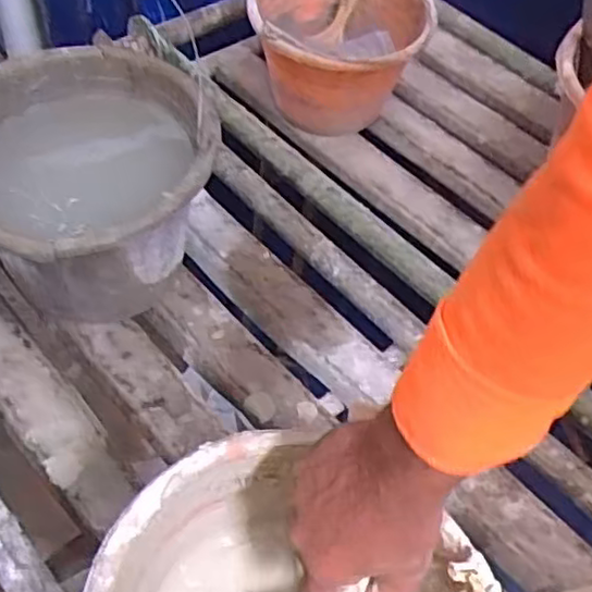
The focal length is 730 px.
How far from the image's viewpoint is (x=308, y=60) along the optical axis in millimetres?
954

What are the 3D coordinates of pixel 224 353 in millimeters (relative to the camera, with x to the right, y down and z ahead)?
(-80, 64, 814)

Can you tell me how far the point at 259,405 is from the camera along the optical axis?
78.0 centimetres

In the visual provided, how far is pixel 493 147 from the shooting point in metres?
1.09

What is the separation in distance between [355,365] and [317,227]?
22.2 cm

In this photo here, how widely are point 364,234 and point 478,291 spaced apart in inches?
24.68

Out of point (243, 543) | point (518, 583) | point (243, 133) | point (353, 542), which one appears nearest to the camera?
point (353, 542)

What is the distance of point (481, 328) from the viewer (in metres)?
0.35

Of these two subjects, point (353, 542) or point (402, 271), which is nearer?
point (353, 542)

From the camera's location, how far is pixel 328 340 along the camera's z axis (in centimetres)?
85.5

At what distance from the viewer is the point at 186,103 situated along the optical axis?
2.602ft

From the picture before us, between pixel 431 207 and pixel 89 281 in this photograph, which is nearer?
pixel 89 281

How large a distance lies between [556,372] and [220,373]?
500 mm

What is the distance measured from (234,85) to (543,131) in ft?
1.55

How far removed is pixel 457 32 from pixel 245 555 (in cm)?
102.1

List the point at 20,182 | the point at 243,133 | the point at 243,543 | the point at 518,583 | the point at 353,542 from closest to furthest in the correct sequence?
1. the point at 353,542
2. the point at 243,543
3. the point at 518,583
4. the point at 20,182
5. the point at 243,133

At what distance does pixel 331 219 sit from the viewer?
0.99 metres

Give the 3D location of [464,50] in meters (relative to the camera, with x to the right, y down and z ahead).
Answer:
(0.277, -0.405, 1.244)

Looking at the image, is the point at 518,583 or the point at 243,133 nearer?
the point at 518,583

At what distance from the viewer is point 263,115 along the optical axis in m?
1.13

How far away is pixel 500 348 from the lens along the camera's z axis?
35.0cm

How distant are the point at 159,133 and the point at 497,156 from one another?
1.696ft

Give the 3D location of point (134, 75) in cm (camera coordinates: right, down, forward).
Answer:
(-18.6, -25.3, 84.8)
